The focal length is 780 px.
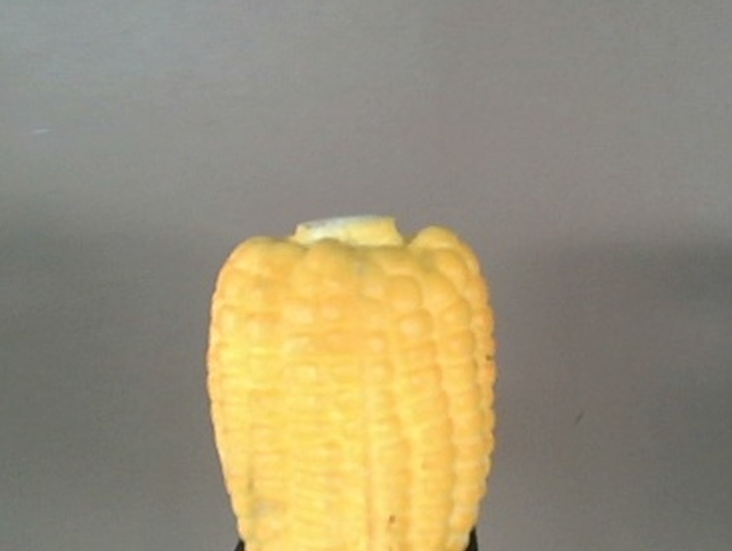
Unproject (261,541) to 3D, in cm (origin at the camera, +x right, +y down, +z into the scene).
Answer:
(-1.8, 4.5, 13.4)

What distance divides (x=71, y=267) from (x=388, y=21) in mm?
187

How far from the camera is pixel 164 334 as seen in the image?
0.378 m

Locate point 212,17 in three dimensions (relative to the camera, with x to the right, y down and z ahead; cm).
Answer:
(-6.6, -11.2, 34.3)

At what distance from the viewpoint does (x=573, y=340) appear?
13.73 inches

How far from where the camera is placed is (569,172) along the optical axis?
13.12 inches

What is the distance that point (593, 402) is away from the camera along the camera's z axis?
1.160ft

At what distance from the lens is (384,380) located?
12.4 centimetres

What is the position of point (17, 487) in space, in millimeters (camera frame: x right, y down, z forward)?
(-177, 108, 408)

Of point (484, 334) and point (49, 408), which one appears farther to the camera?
point (49, 408)

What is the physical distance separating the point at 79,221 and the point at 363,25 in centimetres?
16.0

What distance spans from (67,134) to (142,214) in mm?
49

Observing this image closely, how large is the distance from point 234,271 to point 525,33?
23.6 cm

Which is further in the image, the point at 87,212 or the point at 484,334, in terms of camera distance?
the point at 87,212

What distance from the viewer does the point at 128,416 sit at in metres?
0.391

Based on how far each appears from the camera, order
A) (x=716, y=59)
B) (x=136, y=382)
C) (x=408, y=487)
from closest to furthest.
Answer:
(x=408, y=487), (x=716, y=59), (x=136, y=382)

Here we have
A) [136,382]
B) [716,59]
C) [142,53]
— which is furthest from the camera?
[136,382]

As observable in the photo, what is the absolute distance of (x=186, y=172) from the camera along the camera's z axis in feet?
1.179

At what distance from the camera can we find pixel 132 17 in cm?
34.8

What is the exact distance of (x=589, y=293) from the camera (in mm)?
343

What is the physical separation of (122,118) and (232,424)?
262 mm

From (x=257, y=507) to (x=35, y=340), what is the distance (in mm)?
293

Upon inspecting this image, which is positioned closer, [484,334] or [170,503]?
[484,334]
